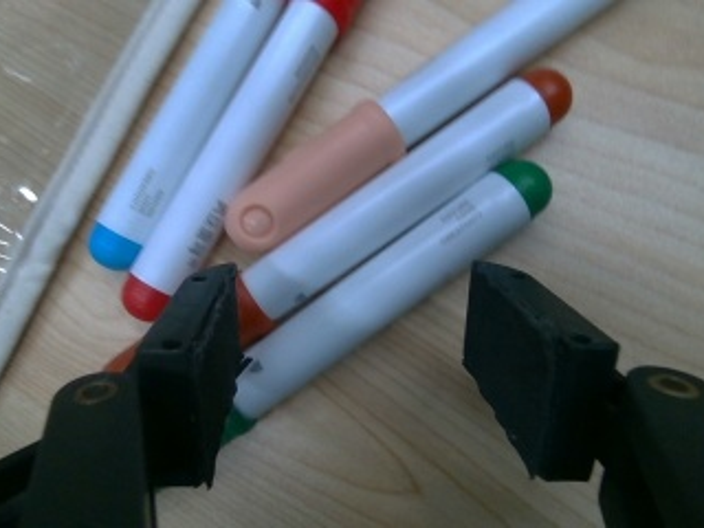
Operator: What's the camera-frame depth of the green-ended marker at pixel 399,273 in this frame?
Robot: 11.1 cm from the camera.
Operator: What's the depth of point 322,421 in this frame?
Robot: 12.2 cm from the camera.
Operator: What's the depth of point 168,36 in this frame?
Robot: 13.1 cm from the camera.
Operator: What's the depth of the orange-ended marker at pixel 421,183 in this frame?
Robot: 11.3 cm from the camera.
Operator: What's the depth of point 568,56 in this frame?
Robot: 12.9 cm from the camera.
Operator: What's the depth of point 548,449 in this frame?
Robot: 7.2 cm from the camera.
